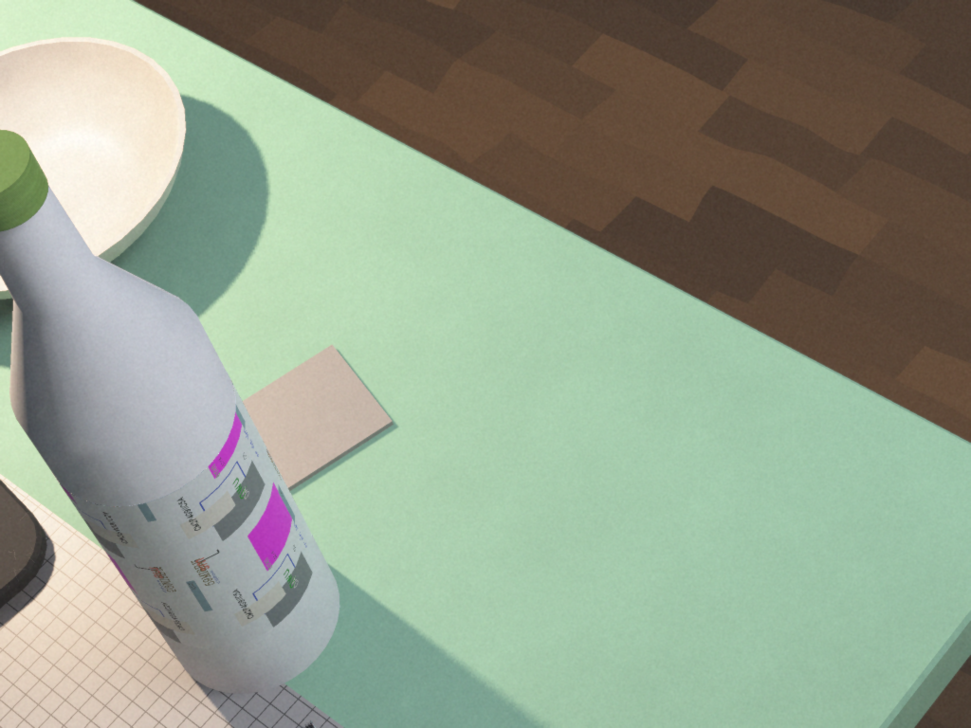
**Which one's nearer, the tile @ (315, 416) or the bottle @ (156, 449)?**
The bottle.

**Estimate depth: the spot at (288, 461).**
Roughly 1.011 m.

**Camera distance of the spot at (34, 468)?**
Roughly 1.043 m.

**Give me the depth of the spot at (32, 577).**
Roughly 1.003 m.

